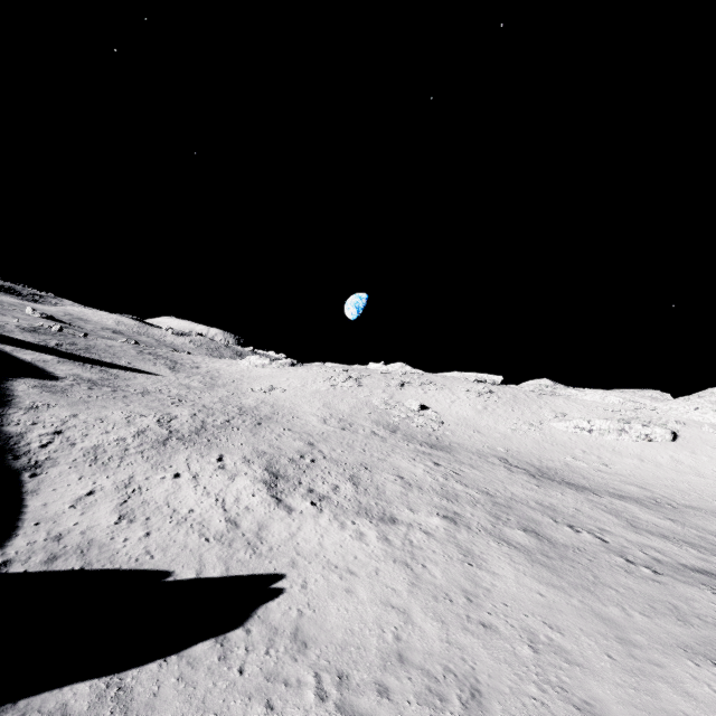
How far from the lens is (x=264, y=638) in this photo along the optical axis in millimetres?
9266

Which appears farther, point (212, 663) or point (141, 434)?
point (141, 434)

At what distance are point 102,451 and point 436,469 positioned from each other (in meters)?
21.8

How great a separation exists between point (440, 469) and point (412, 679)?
19418 millimetres

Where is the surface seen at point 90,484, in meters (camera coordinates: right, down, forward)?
(-12.57, 5.96, 16.80)

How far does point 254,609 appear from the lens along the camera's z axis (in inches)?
411

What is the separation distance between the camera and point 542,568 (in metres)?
14.1

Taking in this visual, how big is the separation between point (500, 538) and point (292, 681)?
11906mm

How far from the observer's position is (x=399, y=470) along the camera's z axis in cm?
2547

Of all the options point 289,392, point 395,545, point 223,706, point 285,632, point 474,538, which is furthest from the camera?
point 289,392

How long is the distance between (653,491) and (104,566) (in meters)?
38.5

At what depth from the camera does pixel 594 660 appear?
930 centimetres

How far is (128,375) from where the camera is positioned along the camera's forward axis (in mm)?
47000

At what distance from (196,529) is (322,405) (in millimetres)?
32879

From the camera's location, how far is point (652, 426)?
41.8m

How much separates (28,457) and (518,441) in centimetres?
4280

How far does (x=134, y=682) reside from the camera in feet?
24.4

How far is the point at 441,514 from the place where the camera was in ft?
61.8

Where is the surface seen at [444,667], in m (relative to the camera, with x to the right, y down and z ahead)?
(2.12, 7.56, 8.75)

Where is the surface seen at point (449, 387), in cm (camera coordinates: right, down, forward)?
(1485, 483, 5831)

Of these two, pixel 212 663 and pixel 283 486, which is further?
pixel 283 486

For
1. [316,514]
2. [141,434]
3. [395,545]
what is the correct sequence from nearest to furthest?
[395,545]
[316,514]
[141,434]

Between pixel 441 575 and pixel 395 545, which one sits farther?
pixel 395 545
